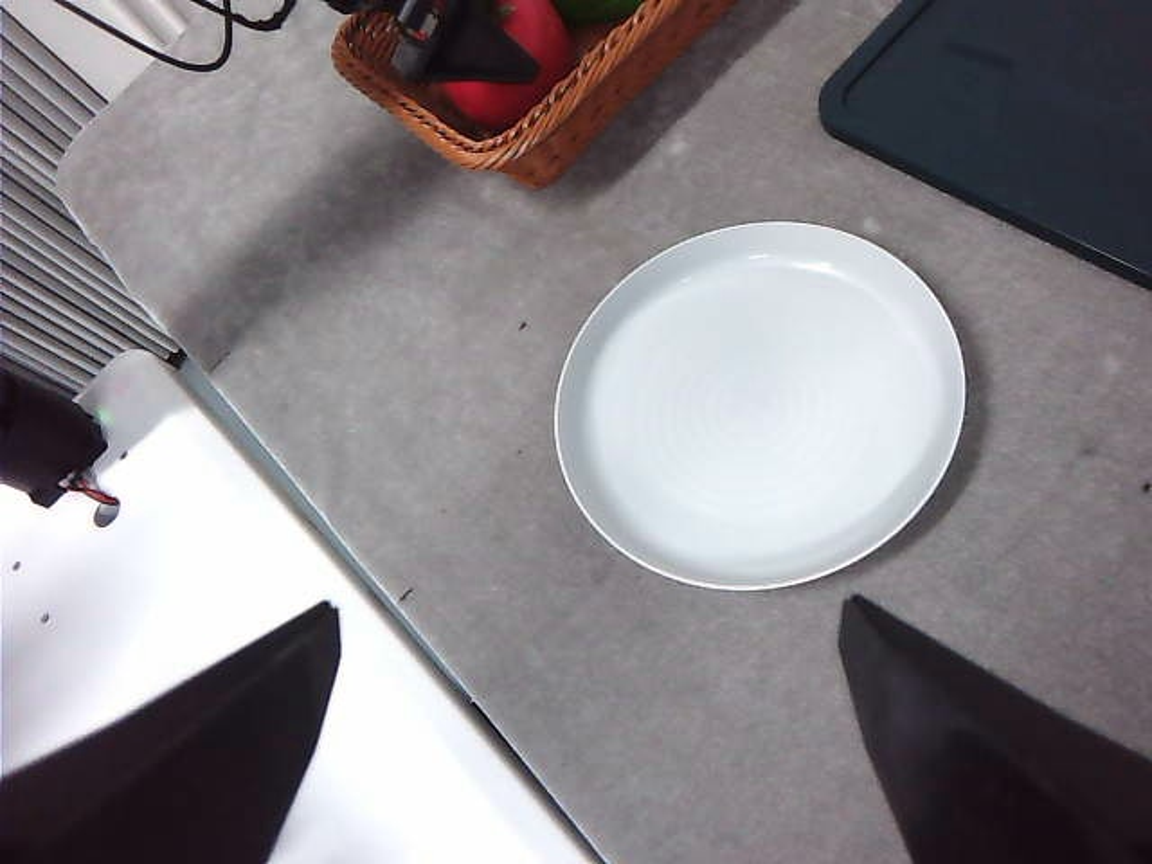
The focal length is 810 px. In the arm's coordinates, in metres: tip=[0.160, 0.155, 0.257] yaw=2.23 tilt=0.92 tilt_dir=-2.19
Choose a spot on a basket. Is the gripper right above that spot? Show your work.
Basket: at (596, 99)
Going straight down, the gripper lands at: (805, 778)
Gap right in the image: about -0.067 m
Gap up in the image: about 0.353 m
Image right, in the arm's axes = (cos(yaw), sin(yaw)) = (cos(2.23), sin(2.23)) = (-0.612, 0.790)
Image up, in the arm's axes = (-sin(yaw), cos(yaw)) = (-0.790, -0.612)
Move = gap right * image right + gap up * image up = -0.067 * (-0.612, 0.790) + 0.353 * (-0.790, -0.612) = (-0.238, -0.269) m
New position = tip + move = (0.160, 0.155) + (-0.238, -0.269) = (-0.078, -0.114) m
Distance to move = sqrt((-0.238)^2 + (-0.269)^2) = 0.359 m
Lined up (within 0.02 m)? 0.359 >= 0.02, so no
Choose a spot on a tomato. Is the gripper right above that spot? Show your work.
Tomato: at (542, 44)
Going straight down, the gripper lands at: (805, 778)
Gap right in the image: about -0.094 m
Gap up in the image: about 0.389 m
Image right, in the arm's axes = (cos(yaw), sin(yaw)) = (cos(2.23), sin(2.23)) = (-0.612, 0.790)
Image up, in the arm's axes = (-sin(yaw), cos(yaw)) = (-0.790, -0.612)
Move = gap right * image right + gap up * image up = -0.094 * (-0.612, 0.790) + 0.389 * (-0.790, -0.612) = (-0.250, -0.312) m
New position = tip + move = (0.160, 0.155) + (-0.250, -0.312) = (-0.090, -0.157) m
Distance to move = sqrt((-0.250)^2 + (-0.312)^2) = 0.400 m
Lined up (within 0.02 m)? 0.400 >= 0.02, so no
